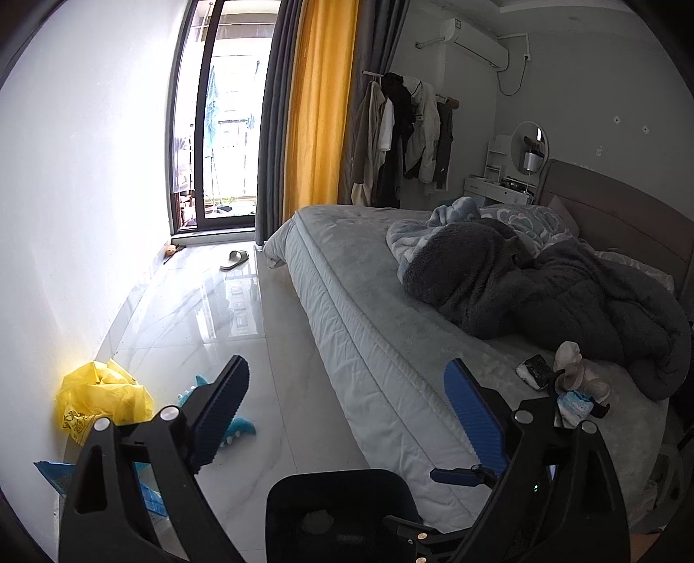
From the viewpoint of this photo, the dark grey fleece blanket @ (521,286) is 373 millimetres away.
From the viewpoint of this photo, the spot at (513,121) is 1863 millimetres away.
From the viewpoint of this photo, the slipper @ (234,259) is 1609 millimetres away.
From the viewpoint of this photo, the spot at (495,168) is 2175 millimetres away.
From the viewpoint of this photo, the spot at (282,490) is 307 millimetres away.
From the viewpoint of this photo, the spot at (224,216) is 2014 millimetres away.
